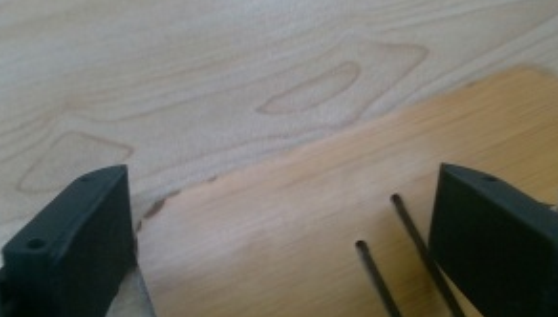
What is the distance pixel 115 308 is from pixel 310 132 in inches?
2.75

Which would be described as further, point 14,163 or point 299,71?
point 299,71

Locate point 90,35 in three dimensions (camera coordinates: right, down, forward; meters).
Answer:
(-0.057, -0.038, 0.121)

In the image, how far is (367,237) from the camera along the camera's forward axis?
9.5cm

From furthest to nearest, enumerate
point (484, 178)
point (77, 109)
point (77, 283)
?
point (77, 109)
point (484, 178)
point (77, 283)

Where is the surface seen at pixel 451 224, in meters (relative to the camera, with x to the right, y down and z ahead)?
(0.034, 0.013, 0.086)

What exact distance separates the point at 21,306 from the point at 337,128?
9.1 centimetres

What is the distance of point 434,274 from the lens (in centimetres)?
9.4

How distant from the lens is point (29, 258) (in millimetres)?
57

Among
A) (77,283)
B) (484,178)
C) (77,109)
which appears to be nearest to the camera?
(77,283)

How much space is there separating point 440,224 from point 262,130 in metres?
0.053

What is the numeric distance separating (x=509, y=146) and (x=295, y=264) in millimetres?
66

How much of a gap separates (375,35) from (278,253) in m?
0.084

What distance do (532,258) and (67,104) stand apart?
0.369 ft

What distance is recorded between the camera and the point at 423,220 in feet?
0.326

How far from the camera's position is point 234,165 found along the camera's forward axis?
113mm

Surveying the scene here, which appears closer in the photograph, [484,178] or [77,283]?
[77,283]

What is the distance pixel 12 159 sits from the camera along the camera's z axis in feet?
0.339

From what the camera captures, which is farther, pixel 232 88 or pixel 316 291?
pixel 232 88

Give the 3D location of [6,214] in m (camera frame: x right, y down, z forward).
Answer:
(-0.069, 0.014, 0.098)

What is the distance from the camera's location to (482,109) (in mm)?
118

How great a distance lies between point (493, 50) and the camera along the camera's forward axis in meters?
0.146

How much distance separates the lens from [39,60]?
0.378ft
